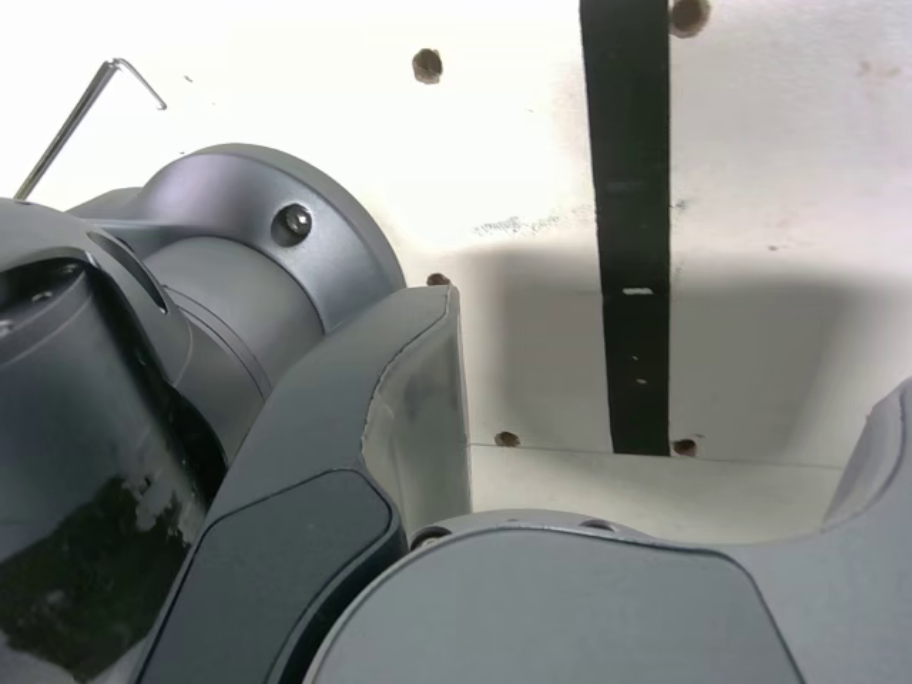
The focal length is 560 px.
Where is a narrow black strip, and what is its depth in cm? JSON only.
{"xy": [630, 214], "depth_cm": 15.5}
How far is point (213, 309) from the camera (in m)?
0.146
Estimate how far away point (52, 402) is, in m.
0.096
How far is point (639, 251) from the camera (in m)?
0.160
